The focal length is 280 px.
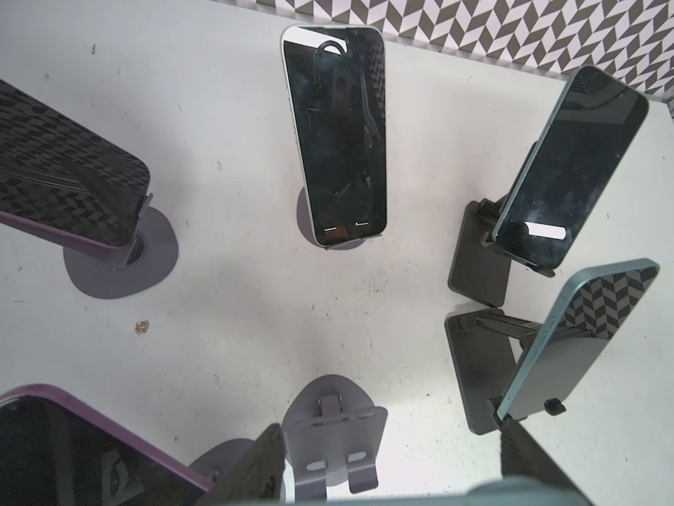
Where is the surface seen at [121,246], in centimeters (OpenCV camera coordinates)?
(-15.5, -0.3, 23.3)

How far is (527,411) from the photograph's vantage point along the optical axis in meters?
0.219

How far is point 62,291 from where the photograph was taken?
0.278 m

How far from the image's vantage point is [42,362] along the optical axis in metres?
0.259

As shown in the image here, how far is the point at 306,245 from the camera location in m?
0.313

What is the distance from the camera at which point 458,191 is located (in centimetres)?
36.0

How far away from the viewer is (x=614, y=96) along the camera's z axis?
0.690 ft

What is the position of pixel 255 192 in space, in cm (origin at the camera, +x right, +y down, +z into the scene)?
(-8.5, -5.9, 32.7)

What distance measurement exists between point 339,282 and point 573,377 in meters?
0.224

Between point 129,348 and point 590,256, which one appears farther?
point 590,256

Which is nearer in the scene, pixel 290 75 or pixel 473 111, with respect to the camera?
pixel 290 75

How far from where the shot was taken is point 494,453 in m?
0.073

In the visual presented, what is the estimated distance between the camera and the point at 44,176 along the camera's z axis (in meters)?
0.207

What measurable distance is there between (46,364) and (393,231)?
12.85 inches

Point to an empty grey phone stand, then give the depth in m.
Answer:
(332, 442), 0.173 m

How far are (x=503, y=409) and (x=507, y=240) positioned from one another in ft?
0.460

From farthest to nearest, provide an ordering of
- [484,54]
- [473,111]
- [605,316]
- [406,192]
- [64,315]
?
[484,54] > [473,111] > [406,192] > [64,315] > [605,316]

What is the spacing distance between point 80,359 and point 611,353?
1.840 feet
